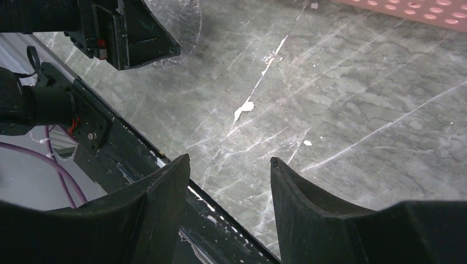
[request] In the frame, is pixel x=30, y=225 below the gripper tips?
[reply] Yes.
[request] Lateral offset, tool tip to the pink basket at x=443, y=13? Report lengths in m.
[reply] Right by 0.169 meters.
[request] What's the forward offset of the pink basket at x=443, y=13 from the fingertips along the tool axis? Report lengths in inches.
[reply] 4.4 inches.
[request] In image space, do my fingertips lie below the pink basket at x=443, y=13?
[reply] Yes.
